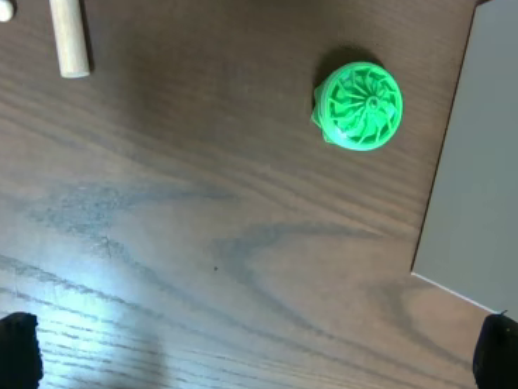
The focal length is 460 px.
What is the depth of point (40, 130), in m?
0.255
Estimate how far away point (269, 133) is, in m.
0.282
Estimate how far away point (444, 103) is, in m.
0.307
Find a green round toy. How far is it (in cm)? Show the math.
Location: (358, 107)
Edges: (326, 140), (391, 76)
Span in pixels = √((391 - 326)² + (140 - 76)²) = 91 px
Actual span ≈ 5.3 cm
Depth = focal length · actual span / span in pixels = 460 · 5.3 / 91 = 26.8 cm
